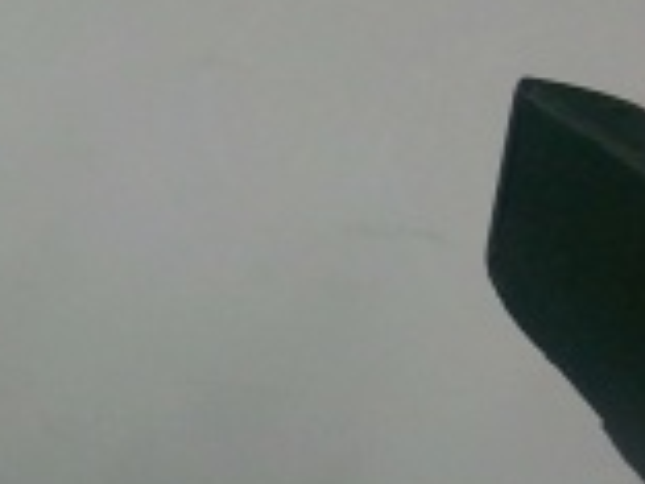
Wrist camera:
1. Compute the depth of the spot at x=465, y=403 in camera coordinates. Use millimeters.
approximately 195 mm
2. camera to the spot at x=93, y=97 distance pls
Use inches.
approximately 9.2 in
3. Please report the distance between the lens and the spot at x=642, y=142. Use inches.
approximately 3.7 in
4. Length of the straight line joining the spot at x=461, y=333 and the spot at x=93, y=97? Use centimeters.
approximately 11.1 cm
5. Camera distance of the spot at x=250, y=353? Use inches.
approximately 7.6 in
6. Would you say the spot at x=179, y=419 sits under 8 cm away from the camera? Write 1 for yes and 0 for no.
0
